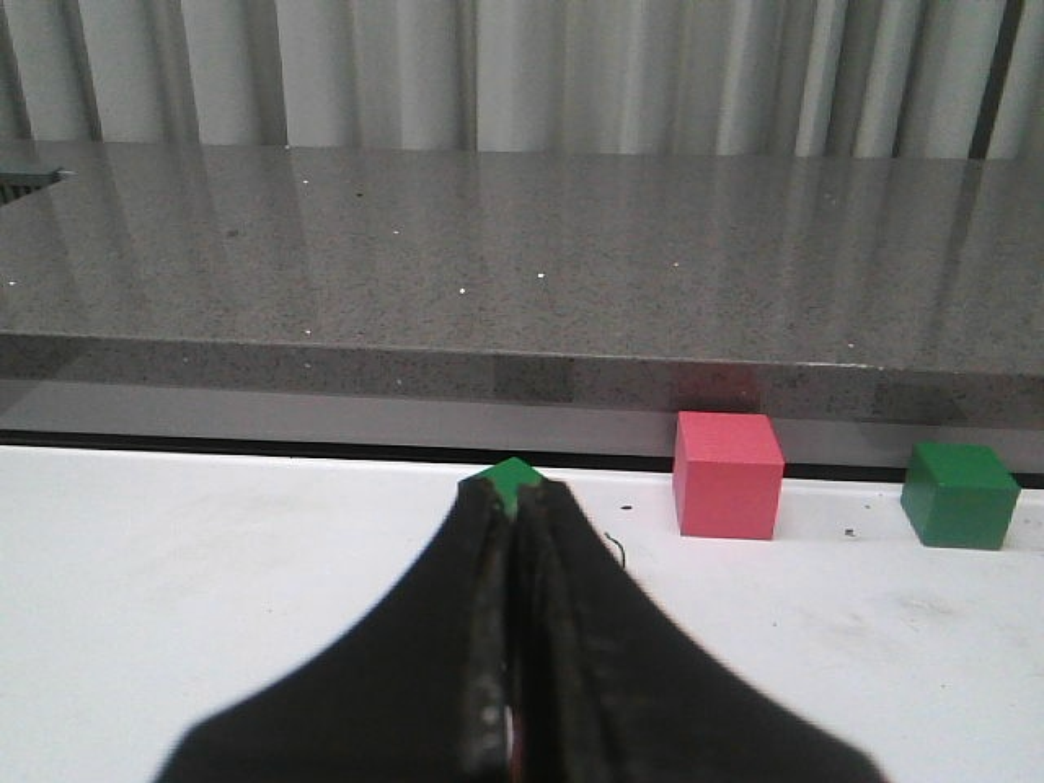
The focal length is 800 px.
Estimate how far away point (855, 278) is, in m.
0.686
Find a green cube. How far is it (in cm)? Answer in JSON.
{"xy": [958, 490], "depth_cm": 49.6}
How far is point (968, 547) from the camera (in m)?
0.513
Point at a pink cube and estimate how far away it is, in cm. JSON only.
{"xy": [726, 452], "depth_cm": 50.7}
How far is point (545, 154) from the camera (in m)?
1.126
